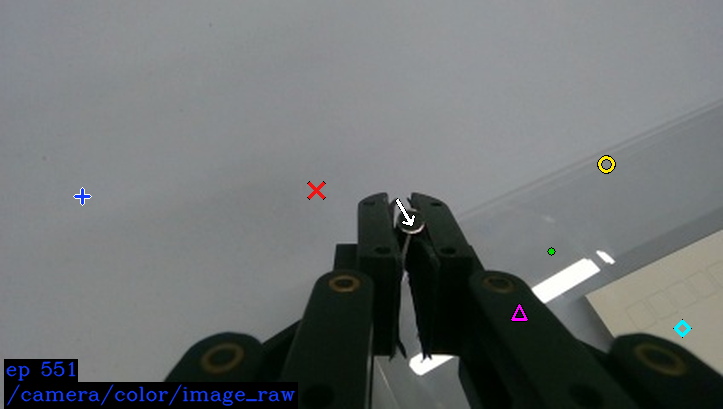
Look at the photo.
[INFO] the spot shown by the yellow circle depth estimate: 17.0 centimetres.
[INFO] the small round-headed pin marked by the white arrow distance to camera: 9.4 centimetres.
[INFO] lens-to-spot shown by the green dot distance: 15.3 centimetres.
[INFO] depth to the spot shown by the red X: 15.3 centimetres.
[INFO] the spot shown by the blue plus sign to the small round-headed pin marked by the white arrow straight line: 13.1 centimetres.
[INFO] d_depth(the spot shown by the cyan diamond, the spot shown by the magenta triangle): 8.4 centimetres.
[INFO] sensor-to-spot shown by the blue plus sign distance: 14.3 centimetres.
